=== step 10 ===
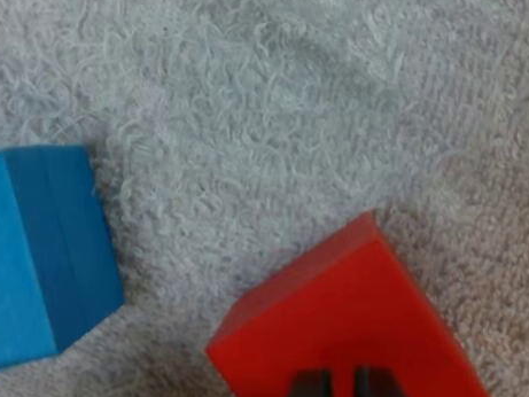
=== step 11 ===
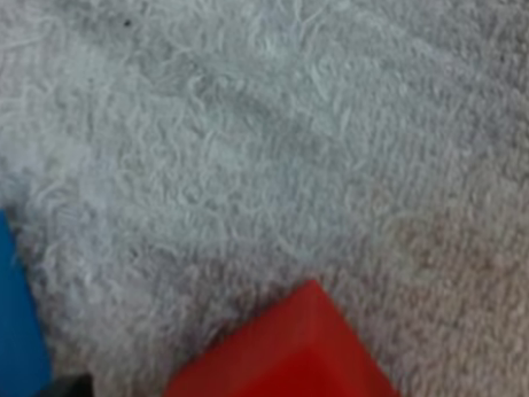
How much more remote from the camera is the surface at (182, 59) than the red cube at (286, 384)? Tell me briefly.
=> The surface at (182, 59) is farther by 2.9 centimetres.
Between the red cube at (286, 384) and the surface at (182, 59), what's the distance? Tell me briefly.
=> I get 6.9 centimetres.
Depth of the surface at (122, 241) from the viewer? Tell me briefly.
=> About 15.1 centimetres.
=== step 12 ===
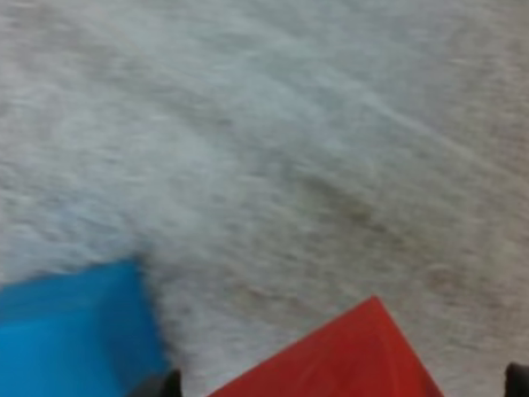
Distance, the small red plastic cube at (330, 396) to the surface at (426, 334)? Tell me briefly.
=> 10.7 centimetres
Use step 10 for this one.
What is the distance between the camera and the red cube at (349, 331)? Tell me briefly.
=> It's about 11.9 centimetres away.
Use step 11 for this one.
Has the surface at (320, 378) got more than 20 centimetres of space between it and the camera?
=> No
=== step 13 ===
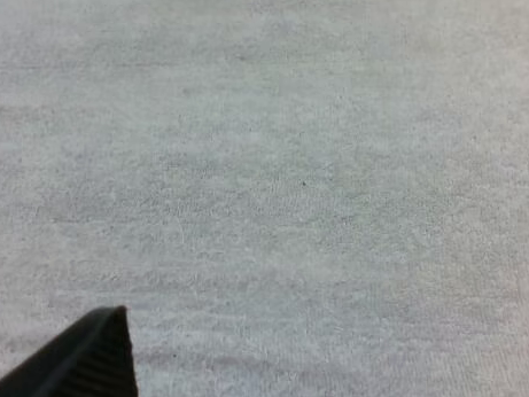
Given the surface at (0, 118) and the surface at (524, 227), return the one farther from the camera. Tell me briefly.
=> The surface at (0, 118) is further.
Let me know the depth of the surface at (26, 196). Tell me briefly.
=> Roughly 49.5 centimetres.
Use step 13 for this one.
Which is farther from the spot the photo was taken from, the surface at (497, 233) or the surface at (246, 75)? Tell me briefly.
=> Probably the surface at (246, 75).
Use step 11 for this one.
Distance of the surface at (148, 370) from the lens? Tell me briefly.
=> Somewhere near 15.5 centimetres.
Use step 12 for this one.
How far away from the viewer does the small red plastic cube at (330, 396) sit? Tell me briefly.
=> Around 10.3 centimetres.
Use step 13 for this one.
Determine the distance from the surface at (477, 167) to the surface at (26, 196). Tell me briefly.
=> Around 30.4 centimetres.
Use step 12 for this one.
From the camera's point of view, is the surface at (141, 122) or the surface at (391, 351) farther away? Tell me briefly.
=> The surface at (141, 122) lies farther out.
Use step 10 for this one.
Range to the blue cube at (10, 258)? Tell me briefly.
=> It's about 13.3 centimetres away.
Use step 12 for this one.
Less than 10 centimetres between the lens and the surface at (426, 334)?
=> No
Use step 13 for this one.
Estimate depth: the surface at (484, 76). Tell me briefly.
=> It's 48.6 centimetres away.
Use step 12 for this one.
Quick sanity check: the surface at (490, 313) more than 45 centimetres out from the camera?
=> No
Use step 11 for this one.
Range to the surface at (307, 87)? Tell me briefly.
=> The surface at (307, 87) sits about 14.5 centimetres away.
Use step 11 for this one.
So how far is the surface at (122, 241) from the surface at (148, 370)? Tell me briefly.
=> They're about 2.9 centimetres apart.
